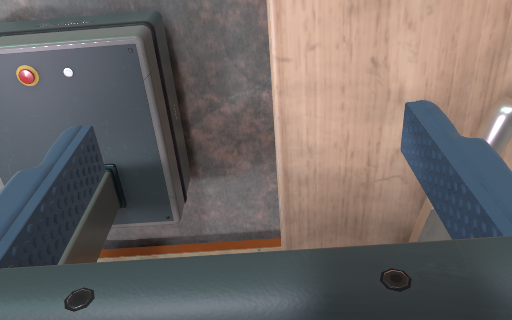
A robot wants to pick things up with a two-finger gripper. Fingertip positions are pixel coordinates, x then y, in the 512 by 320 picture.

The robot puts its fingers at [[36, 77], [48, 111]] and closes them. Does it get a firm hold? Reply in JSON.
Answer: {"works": false, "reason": "finger_hits_object"}

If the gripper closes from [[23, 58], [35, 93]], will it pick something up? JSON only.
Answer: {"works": true}

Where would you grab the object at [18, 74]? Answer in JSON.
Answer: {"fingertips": [[14, 70], [38, 81]]}

